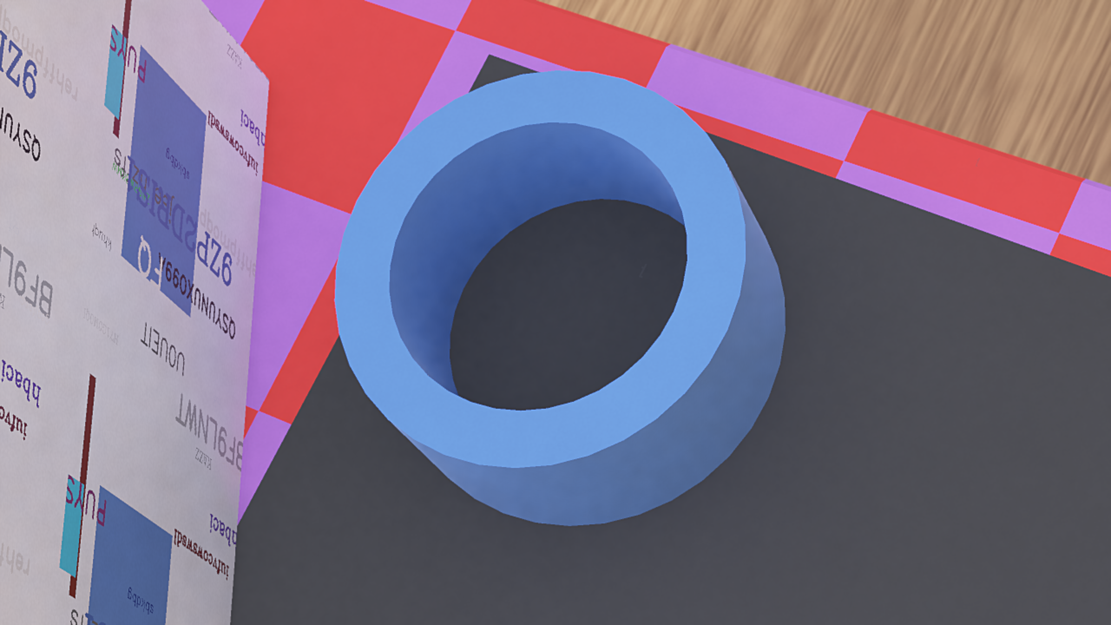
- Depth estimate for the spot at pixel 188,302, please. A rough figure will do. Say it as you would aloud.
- sixty-seven centimetres
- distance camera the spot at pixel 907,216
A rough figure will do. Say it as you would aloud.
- sixty-seven centimetres
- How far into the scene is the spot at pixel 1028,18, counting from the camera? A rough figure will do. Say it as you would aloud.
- one hundred fifty-seven centimetres
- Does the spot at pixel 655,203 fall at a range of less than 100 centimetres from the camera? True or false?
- true
